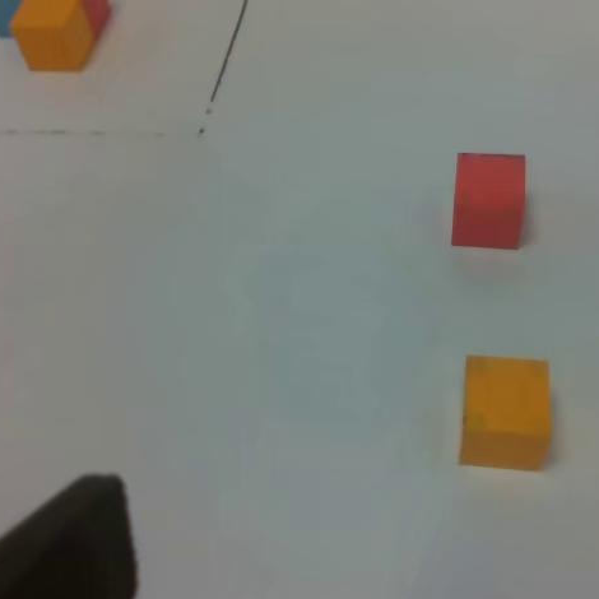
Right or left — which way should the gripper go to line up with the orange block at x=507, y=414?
right

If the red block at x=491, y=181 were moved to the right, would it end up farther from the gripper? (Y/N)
Y

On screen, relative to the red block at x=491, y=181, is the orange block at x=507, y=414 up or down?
down

